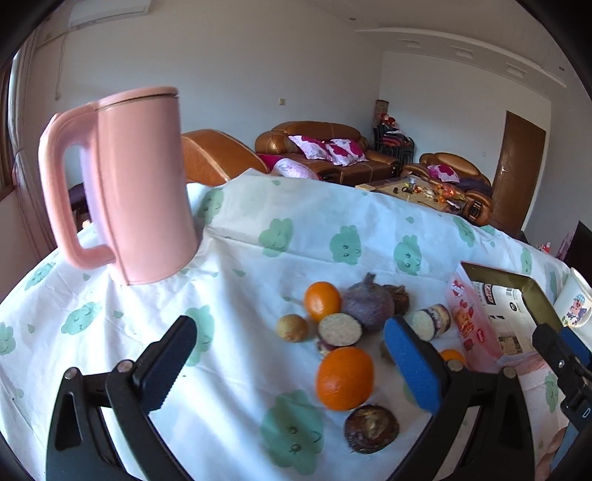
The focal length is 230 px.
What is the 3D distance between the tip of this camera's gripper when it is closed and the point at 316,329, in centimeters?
8.2

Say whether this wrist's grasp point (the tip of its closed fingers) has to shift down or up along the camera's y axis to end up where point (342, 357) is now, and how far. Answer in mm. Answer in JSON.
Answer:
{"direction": "down", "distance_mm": 34}

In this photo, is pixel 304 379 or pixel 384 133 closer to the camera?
pixel 304 379

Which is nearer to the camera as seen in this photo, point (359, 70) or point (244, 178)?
point (244, 178)

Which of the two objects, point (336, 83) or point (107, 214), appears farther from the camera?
point (336, 83)

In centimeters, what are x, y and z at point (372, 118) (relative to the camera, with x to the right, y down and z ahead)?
(165.2, -268.3, 372.2)

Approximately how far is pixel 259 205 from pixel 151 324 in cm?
21.7

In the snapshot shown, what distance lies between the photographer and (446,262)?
0.28 meters

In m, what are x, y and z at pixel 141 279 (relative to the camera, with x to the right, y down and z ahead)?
(-0.176, 0.031, 0.227)

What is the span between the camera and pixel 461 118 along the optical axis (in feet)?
8.59

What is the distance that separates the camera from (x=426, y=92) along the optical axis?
2865 millimetres

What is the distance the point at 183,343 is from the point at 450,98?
15.790 ft

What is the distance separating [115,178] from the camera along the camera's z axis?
16.3 cm

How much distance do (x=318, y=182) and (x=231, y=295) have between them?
9.15 inches

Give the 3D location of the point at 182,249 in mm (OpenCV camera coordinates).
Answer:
(-133, -4, 259)

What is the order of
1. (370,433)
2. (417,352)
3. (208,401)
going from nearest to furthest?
1. (417,352)
2. (370,433)
3. (208,401)

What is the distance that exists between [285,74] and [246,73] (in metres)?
0.58

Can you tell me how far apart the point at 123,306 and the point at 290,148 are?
2419 mm

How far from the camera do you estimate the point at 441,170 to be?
276.8 centimetres

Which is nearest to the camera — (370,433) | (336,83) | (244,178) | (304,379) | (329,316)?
(370,433)

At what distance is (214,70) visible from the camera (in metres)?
1.65

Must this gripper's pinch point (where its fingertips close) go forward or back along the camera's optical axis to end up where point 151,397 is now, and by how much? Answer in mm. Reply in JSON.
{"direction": "back", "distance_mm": 76}

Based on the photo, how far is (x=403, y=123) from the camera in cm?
349.6

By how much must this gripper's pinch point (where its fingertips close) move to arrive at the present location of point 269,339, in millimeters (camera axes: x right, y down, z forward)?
(-17, 40, 54)

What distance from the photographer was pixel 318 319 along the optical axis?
0.655ft

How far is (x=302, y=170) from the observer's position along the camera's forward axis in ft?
4.34

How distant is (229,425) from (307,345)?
9.6cm
